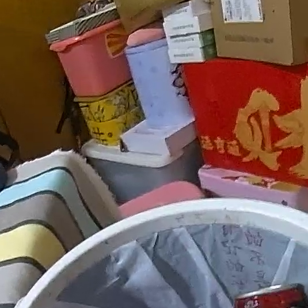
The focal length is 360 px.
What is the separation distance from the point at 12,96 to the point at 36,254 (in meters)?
0.905

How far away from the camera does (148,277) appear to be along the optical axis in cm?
26.3

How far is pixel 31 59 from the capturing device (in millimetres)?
1088

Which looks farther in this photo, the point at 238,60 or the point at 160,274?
the point at 238,60

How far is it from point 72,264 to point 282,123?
628 millimetres

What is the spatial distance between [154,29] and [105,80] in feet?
0.728

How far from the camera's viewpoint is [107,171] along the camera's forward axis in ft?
3.750

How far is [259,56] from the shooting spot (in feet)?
2.286

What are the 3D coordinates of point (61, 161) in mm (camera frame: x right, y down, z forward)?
(-115, 4, 430)

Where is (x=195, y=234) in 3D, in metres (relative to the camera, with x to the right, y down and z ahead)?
(0.030, 0.060, 0.255)

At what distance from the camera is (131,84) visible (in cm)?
110.3

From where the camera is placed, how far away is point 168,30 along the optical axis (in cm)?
84.4

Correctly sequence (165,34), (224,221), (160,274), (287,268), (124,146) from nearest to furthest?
1. (287,268)
2. (224,221)
3. (160,274)
4. (165,34)
5. (124,146)

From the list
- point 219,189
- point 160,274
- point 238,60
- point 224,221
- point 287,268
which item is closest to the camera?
point 287,268

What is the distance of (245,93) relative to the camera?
2.569 feet

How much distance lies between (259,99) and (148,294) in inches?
23.49

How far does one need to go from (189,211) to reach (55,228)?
0.152 metres

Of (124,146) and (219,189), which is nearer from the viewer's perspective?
(219,189)

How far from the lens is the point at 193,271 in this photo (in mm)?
267

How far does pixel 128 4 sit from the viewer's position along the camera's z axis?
85.9 centimetres

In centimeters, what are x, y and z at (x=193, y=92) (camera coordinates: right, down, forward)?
(9.3, -16.1, 90.6)

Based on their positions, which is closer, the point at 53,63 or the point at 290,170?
the point at 290,170

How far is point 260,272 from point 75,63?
0.936 m
